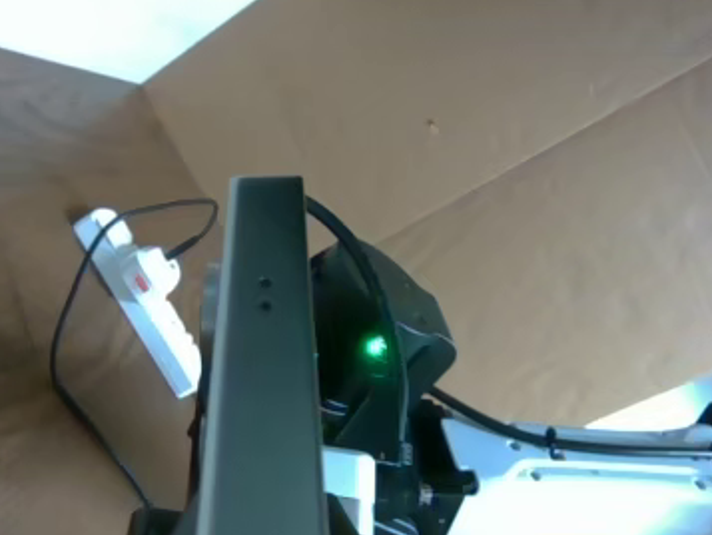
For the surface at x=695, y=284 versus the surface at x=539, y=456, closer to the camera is the surface at x=539, y=456.
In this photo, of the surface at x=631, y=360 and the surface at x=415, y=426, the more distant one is the surface at x=631, y=360.
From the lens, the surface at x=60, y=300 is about 21.3 inches away.
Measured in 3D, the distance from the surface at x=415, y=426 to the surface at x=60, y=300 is 13.9 inches.
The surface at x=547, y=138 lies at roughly 37.6 inches from the camera.
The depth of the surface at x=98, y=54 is 33.1 inches.
